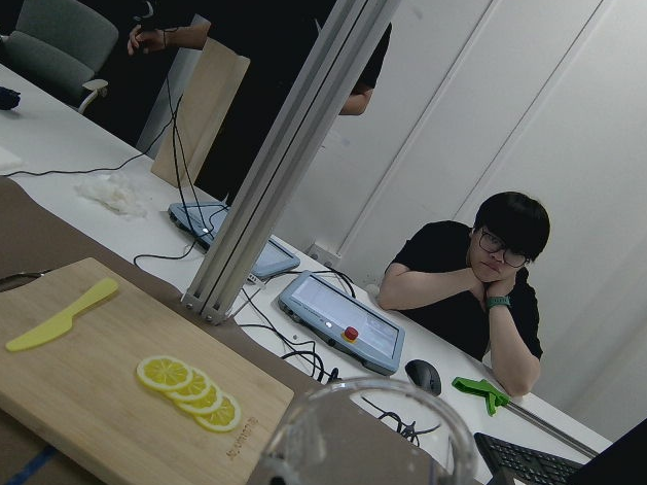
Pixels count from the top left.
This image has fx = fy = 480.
- What's the camera-distance offset of the spot at pixel <628, 140> beyond the spot at pixel <480, 336>?
- Roughly 0.88 meters.
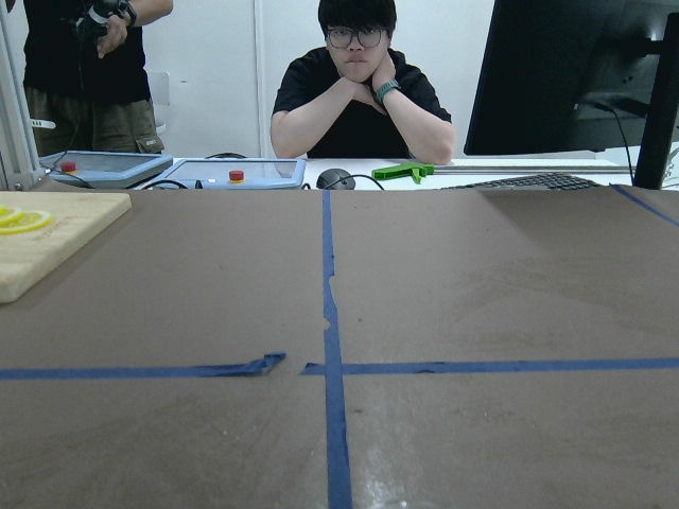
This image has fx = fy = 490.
- What's the camera-distance offset of the spot at pixel <36, 268> beyond the spot at pixel <605, 366>?
- Roughly 0.08 meters.
